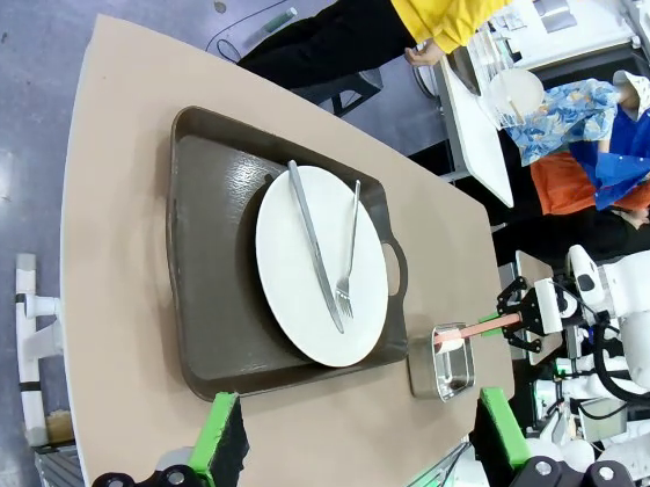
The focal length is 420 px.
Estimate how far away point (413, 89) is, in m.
3.17
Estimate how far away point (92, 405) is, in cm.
27.6
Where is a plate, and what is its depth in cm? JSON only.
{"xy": [291, 289], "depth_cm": 46.7}
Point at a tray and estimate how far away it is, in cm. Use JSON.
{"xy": [227, 161], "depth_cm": 43.8}
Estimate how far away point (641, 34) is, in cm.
306.2
